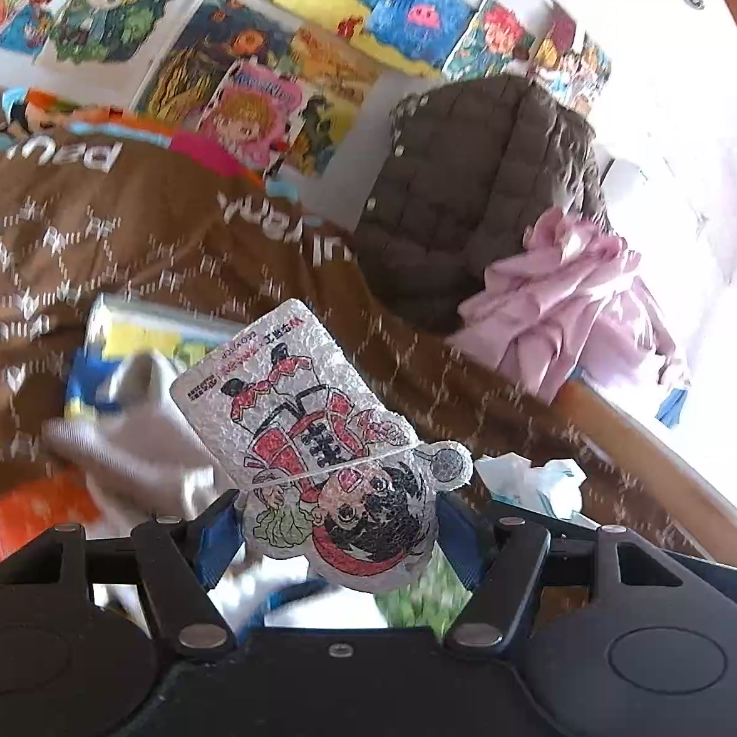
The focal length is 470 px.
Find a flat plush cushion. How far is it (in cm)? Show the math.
Pixel: (310, 439)
Endpoints: (201, 361), (427, 564)
Size in pixels = √((427 − 201)² + (564 − 361)²) = 304 px
True size ≈ 9.0 cm
Depth = focal length × true size ÷ size in pixels = 470 × 9.0 ÷ 304 = 13.9 cm
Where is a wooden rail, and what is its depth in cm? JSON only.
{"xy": [649, 439], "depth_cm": 55.4}
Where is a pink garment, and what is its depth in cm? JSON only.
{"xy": [567, 307], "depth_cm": 67.6}
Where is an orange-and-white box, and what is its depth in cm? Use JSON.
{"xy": [16, 520], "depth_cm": 19.0}
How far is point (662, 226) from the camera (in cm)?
176.3
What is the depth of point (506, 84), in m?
0.830
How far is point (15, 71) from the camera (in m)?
0.720
